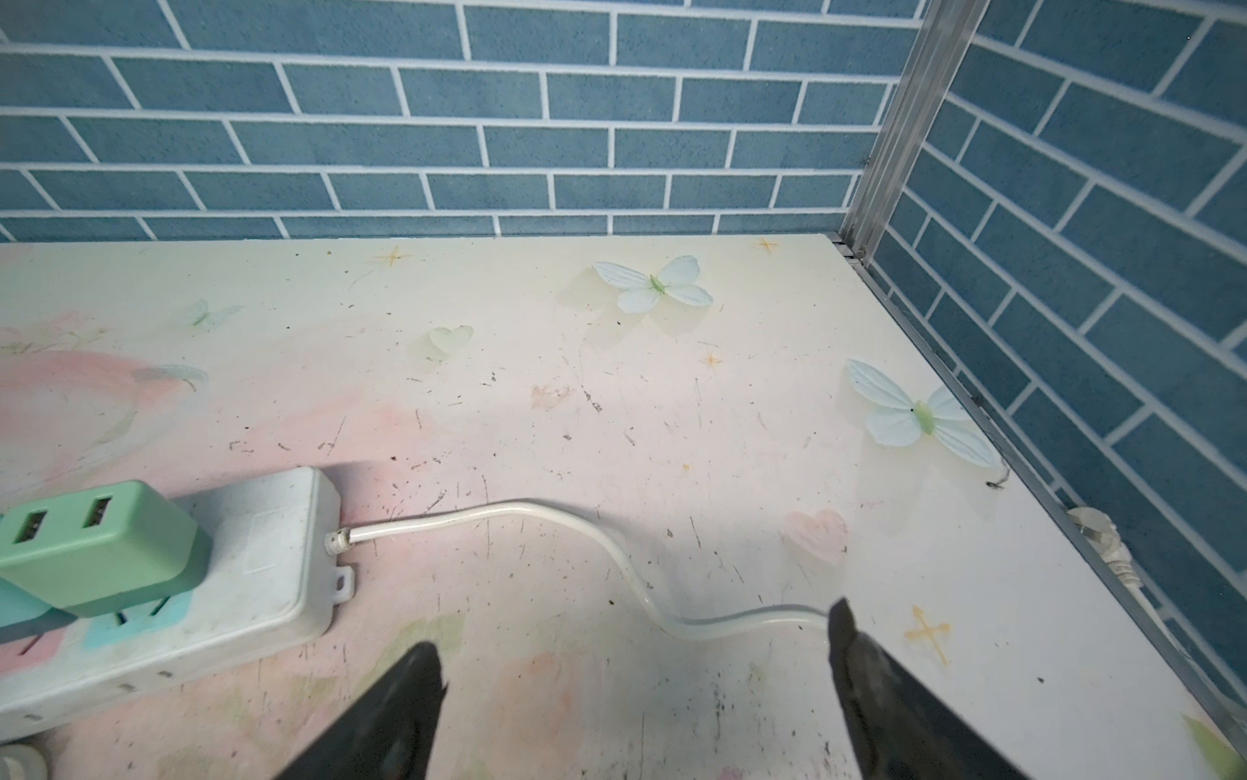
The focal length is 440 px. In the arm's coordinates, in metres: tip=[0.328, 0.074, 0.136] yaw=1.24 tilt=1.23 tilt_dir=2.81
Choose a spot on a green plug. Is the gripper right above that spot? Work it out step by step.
Green plug: pixel (140, 545)
Going straight down, the gripper lands at: (623, 757)
Error right in the picture ≈ -0.183 m
Error up in the picture ≈ 0.051 m
Picture right, in the arm's axes = (cos(yaw), sin(yaw)) = (cos(1.24), sin(1.24)) = (0.325, 0.946)
Picture up, in the arm's axes = (-sin(yaw), cos(yaw)) = (-0.946, 0.325)
Move = error right × picture right + error up × picture up = -0.183 × (0.325, 0.946) + 0.051 × (-0.946, 0.325) = (-0.108, -0.157) m
Goal = tip + move = (0.328, 0.074) + (-0.108, -0.157) = (0.220, -0.083) m
Distance to move = √((-0.108)² + (-0.157)²) = 0.191 m
Lined up (within 0.02 m)? 0.191 ≥ 0.02, so no
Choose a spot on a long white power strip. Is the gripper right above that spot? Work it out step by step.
Long white power strip: pixel (262, 602)
Going straight down, the gripper lands at: (623, 757)
Error right in the picture ≈ -0.156 m
Error up in the picture ≈ 0.046 m
Picture right, in the arm's axes = (cos(yaw), sin(yaw)) = (cos(1.24), sin(1.24)) = (0.325, 0.946)
Picture up, in the arm's axes = (-sin(yaw), cos(yaw)) = (-0.946, 0.325)
Move = error right × picture right + error up × picture up = -0.156 × (0.325, 0.946) + 0.046 × (-0.946, 0.325) = (-0.094, -0.133) m
Goal = tip + move = (0.328, 0.074) + (-0.094, -0.133) = (0.234, -0.059) m
Distance to move = √((-0.094)² + (-0.133)²) = 0.163 m
Lined up (within 0.02 m)? 0.163 ≥ 0.02, so no
